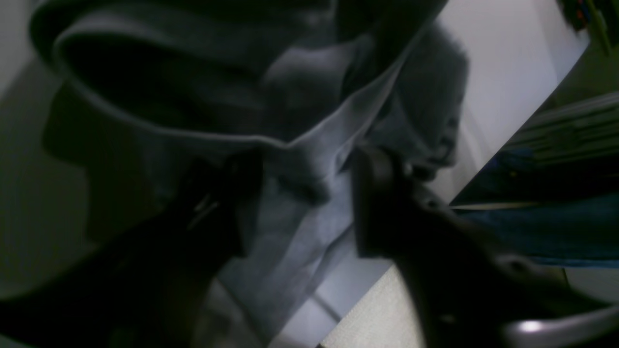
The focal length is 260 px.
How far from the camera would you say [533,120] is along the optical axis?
24.21 inches

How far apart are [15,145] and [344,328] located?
0.636 ft

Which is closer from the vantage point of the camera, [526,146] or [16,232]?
[16,232]

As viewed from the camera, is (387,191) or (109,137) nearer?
(387,191)

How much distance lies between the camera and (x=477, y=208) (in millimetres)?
825

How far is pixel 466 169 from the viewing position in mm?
265

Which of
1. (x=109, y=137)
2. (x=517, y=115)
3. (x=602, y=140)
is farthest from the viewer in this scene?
(x=602, y=140)

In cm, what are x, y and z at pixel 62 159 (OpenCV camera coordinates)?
(-10.9, -0.8, 11.2)

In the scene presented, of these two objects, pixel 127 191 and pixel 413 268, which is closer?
pixel 413 268

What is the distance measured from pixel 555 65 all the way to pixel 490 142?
26.9 cm

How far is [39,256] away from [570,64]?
0.707 m

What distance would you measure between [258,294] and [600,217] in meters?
0.751

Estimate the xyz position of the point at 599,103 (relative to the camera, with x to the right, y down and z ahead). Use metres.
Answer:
(0.578, -0.150, 0.521)

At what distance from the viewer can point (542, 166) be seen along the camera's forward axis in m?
0.650

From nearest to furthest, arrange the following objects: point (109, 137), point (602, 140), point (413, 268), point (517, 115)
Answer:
1. point (413, 268)
2. point (109, 137)
3. point (517, 115)
4. point (602, 140)

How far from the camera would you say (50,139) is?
0.111 meters

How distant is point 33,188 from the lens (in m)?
0.107

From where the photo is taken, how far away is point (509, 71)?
33.4cm

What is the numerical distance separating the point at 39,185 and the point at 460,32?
1.189 feet

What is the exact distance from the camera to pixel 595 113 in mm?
530

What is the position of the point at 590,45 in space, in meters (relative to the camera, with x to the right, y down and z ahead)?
(0.562, -0.268, 0.521)

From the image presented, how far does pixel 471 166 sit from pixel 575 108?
0.500 m

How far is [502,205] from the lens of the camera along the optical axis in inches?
30.57
